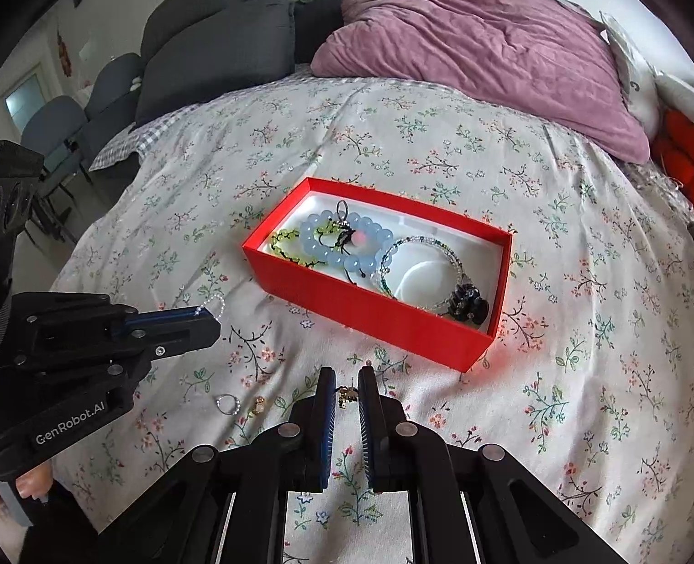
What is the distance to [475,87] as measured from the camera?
0.424 meters

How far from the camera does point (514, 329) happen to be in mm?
191

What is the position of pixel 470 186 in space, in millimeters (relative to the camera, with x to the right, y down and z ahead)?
(137, -110, 282)

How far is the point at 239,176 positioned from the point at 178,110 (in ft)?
2.139

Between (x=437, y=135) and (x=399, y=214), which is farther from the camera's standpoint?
(x=437, y=135)

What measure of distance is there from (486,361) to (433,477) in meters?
0.150

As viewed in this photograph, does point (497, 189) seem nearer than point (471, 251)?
No

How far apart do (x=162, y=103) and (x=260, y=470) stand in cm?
102.0

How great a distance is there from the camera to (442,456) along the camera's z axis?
0.204 ft

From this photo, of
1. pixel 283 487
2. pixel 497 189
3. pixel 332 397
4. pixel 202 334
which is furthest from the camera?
pixel 497 189

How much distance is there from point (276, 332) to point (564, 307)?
246 millimetres

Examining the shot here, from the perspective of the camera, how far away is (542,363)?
0.166 metres

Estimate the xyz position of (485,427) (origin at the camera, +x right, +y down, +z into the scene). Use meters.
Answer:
(0.091, 0.093, 0.150)

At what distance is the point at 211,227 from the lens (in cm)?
28.3

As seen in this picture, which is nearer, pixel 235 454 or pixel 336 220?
pixel 235 454

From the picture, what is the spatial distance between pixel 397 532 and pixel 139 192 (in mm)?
614

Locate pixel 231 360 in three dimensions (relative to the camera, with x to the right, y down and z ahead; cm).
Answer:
(-8.9, 5.9, 19.9)

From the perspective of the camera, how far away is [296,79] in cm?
57.8

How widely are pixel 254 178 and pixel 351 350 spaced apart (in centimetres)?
25.2

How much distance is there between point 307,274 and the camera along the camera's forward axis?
176 millimetres

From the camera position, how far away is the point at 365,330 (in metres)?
0.198

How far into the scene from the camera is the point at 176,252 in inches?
10.56

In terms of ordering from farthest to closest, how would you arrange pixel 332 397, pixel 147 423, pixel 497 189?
pixel 497 189, pixel 147 423, pixel 332 397
